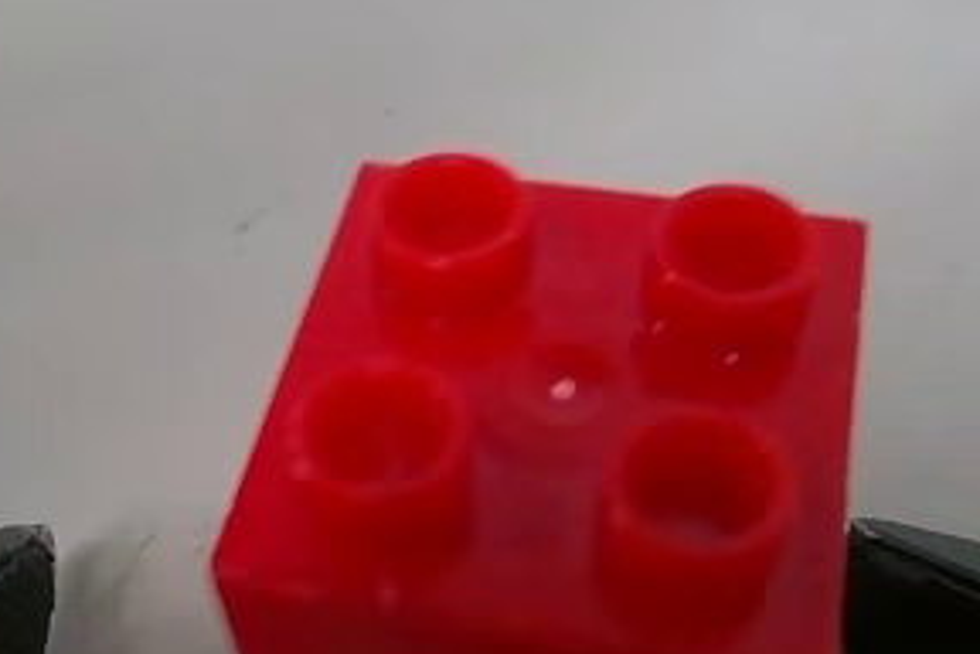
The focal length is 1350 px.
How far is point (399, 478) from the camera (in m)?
0.076
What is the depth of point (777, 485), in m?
0.066
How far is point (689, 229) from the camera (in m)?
0.079
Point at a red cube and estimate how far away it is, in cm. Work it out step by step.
Pixel: (529, 563)
Opposite edges: (261, 440), (839, 585)
Apparent span = √((839 - 261)² + (585 - 440)²) = 596 px
Physical span ≈ 3.2 cm
Distance = focal length × physical span / apparent span = 1350 × 3.2 / 596 = 7.2 cm
